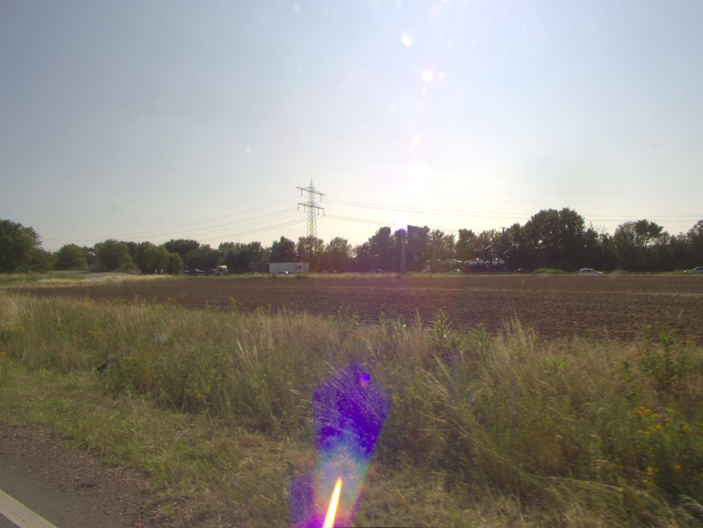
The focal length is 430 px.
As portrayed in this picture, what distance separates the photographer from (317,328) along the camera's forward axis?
719cm

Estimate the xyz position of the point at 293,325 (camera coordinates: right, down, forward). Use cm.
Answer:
(-101, 105, 773)

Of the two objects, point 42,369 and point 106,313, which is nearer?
point 42,369

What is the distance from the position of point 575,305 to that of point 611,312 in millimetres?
1696

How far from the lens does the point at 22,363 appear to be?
8.56 metres

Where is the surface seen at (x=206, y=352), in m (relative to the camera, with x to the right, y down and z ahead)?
(-2.33, 1.37, 7.13)

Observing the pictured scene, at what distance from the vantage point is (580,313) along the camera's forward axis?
11238 mm

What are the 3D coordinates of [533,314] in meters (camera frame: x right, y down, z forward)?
(4.94, 1.31, 11.36)

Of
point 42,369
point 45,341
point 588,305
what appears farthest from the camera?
point 588,305

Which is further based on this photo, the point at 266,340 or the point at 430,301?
the point at 430,301

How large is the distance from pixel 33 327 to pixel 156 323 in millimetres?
2912

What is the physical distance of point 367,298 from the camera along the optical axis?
18.3 meters

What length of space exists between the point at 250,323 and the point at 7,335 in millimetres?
6234

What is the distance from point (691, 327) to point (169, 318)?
11.4 m

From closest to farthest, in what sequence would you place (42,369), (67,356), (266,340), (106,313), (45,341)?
1. (266,340)
2. (42,369)
3. (67,356)
4. (45,341)
5. (106,313)

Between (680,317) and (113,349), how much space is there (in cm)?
1272

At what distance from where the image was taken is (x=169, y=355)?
7385 mm

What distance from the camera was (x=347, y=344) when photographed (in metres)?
6.10

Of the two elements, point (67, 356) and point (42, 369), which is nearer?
point (42, 369)

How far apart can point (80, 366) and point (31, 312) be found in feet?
17.7

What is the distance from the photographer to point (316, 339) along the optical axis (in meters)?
6.91

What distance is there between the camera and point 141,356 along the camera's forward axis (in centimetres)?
661

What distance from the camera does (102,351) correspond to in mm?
8624
